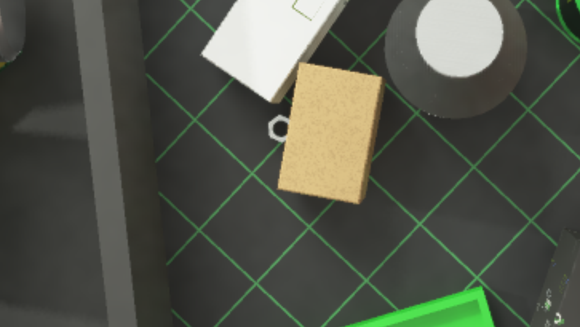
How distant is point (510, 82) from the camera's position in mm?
508

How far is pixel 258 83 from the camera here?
63.1 cm

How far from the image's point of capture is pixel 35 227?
0.682 meters

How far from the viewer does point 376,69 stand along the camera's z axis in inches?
25.99
